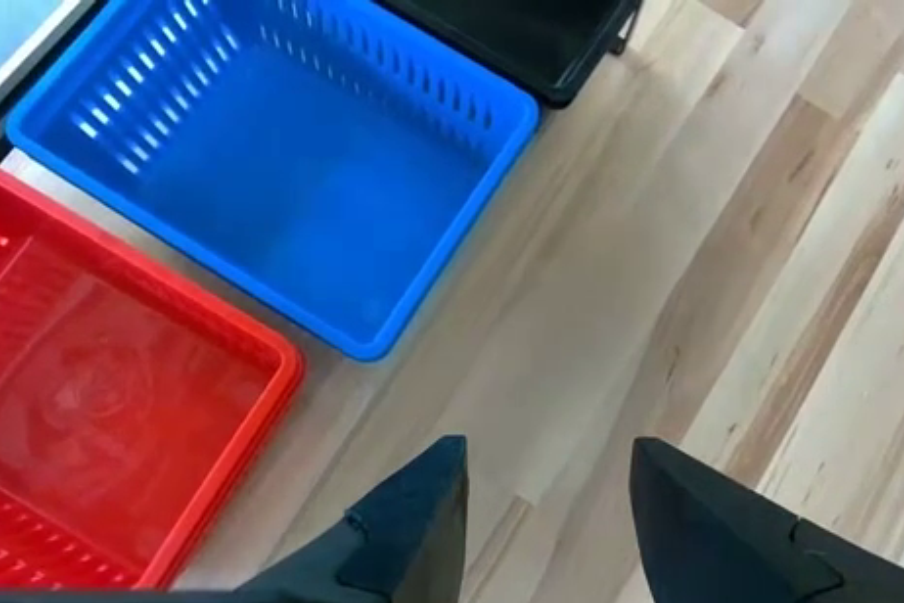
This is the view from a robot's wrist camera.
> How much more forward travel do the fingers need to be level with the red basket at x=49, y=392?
about 15.7 centimeters
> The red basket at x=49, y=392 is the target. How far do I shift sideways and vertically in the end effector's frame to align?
21.0 centimeters to the left, then 5.3 centimeters down
